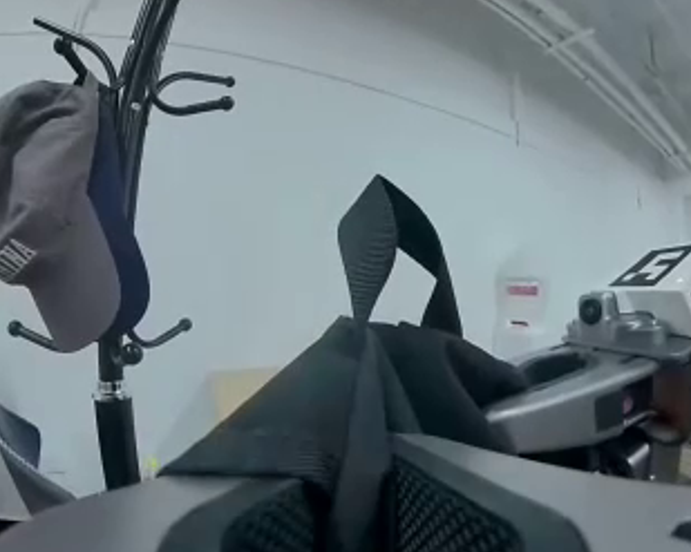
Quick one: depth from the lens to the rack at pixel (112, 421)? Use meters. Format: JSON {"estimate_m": 0.365}
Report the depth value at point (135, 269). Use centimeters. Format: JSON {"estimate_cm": 34.7}
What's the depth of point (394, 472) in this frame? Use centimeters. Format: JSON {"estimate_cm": 9.3}
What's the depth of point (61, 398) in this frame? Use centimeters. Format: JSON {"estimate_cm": 104.6}
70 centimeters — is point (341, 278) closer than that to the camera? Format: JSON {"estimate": false}
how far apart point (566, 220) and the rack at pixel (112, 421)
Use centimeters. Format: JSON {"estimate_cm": 296.6}
